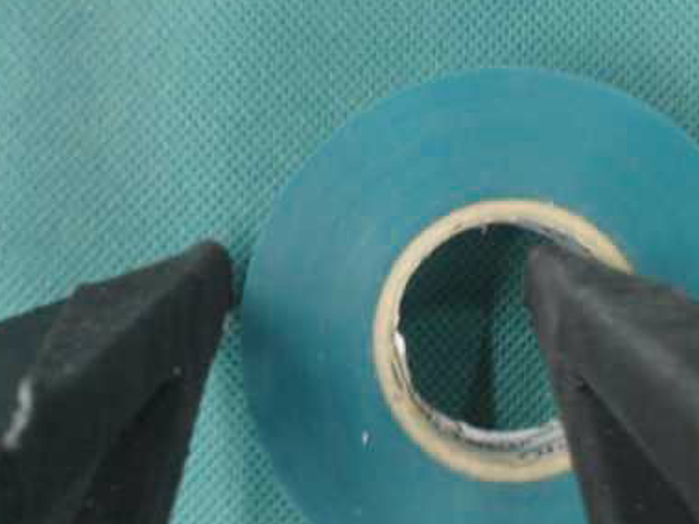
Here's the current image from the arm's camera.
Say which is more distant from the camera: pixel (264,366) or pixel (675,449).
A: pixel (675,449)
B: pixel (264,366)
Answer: B
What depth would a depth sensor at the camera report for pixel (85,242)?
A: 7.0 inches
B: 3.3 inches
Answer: A
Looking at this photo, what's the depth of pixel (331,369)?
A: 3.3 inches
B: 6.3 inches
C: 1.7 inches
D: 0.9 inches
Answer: B
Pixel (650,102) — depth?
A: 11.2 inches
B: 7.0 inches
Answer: B
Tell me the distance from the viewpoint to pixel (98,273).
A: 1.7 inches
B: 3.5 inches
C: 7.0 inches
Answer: C
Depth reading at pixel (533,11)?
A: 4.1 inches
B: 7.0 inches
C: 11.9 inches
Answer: B
